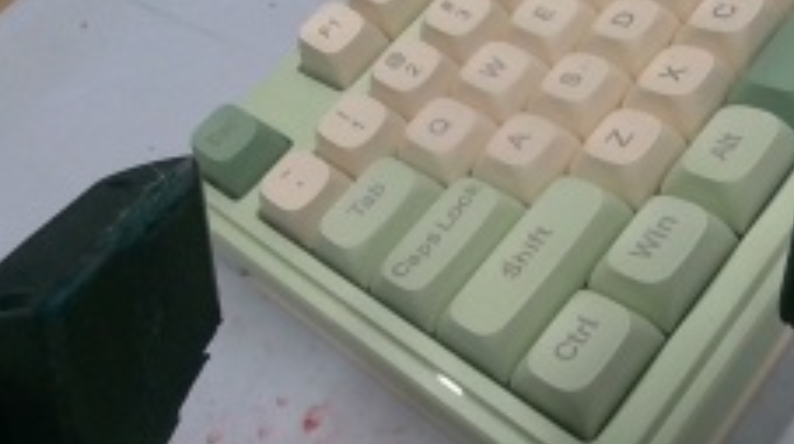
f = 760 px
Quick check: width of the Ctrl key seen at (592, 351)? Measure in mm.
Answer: Looks like 16 mm.
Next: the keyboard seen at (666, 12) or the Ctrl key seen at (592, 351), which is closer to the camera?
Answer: The closer one is the Ctrl key.
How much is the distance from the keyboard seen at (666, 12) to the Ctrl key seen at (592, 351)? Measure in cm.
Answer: It's about 8.2 cm.
